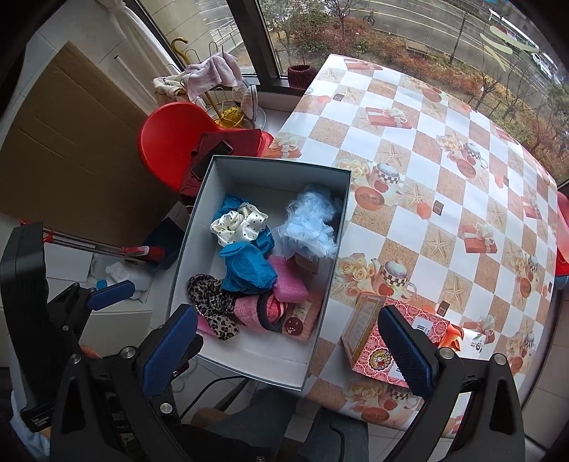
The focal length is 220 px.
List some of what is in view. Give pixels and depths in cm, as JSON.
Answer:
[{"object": "red patterned carton", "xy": [370, 348], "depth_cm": 17.2}, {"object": "open white box", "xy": [331, 242], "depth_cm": 26.0}, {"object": "table", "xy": [445, 149], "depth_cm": 33.6}]

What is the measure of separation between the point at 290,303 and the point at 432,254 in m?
0.251

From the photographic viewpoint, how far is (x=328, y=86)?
1.340ft

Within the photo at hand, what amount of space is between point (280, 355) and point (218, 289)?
0.472 feet

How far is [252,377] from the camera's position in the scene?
0.229m

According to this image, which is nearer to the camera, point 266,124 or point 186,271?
point 186,271

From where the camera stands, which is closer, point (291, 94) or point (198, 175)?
point (198, 175)

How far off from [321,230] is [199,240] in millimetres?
184

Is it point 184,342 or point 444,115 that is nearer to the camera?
point 184,342

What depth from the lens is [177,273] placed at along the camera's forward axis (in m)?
0.276

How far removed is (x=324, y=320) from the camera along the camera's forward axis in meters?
0.325

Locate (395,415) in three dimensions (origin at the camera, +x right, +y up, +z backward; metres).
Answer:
(0.188, -0.299, -0.256)

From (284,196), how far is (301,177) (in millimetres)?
68

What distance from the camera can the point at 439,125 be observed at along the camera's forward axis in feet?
1.131

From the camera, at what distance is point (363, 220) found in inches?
13.55

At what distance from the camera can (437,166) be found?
0.335 meters

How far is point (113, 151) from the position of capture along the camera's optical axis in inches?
22.24

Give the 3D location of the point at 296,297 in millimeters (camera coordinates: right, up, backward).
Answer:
(12, -73, -286)
